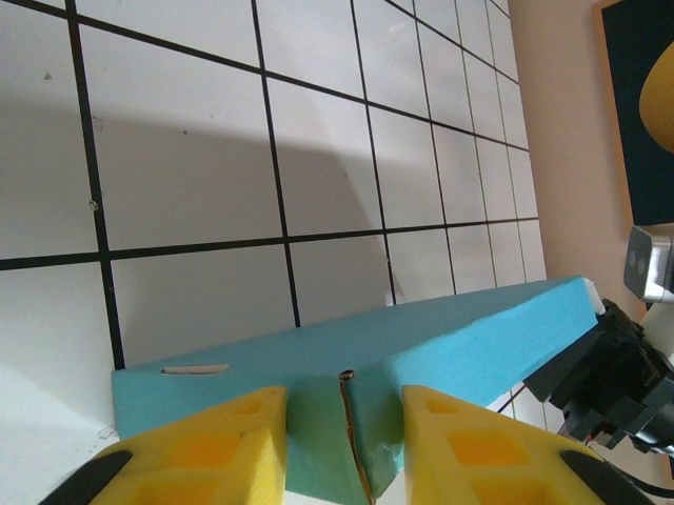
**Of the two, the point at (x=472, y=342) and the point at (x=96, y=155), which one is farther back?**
the point at (x=96, y=155)

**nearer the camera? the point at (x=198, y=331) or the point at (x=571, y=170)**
the point at (x=198, y=331)

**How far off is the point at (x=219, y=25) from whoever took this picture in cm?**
22.5cm

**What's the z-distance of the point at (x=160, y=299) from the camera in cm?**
18.6cm

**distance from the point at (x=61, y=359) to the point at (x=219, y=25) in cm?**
18.3cm

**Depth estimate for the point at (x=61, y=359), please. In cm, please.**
15.6cm

